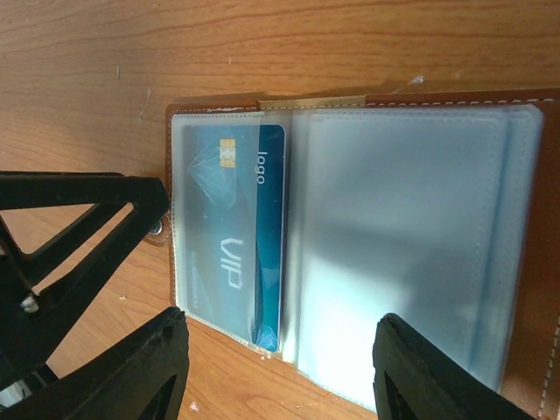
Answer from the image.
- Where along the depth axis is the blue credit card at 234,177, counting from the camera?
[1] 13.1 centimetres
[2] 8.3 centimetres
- 1
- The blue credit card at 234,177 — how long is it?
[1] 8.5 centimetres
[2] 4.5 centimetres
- 1
